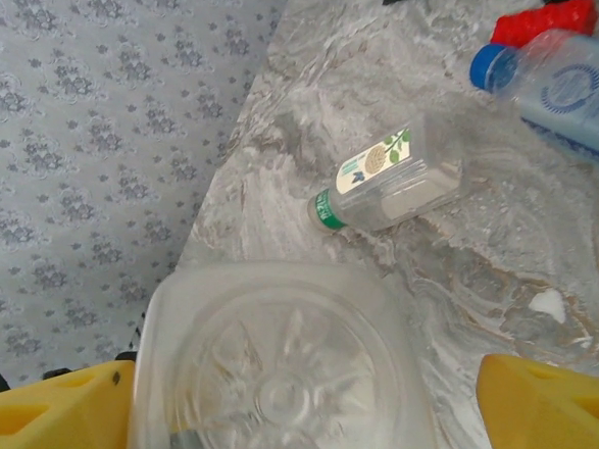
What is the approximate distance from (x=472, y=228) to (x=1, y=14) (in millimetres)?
599

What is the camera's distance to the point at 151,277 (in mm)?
703

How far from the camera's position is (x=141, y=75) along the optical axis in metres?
0.603

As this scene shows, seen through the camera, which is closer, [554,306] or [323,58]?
[554,306]

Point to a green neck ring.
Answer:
(328, 210)

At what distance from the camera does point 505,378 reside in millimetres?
81

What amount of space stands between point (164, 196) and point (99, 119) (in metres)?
0.153

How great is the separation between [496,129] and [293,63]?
34.3 cm

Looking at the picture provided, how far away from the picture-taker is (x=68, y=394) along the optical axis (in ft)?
0.240

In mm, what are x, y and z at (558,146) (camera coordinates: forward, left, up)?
(266, -176, 53)

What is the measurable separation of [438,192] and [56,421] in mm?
275

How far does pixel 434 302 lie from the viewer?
303mm

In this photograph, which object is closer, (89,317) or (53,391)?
(53,391)

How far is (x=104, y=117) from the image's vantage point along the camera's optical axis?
0.592 meters

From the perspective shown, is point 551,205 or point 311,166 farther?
point 311,166

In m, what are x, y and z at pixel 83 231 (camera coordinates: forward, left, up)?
(0.620, 0.336, -0.010)

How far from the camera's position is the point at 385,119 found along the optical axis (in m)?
0.397

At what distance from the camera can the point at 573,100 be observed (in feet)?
0.698
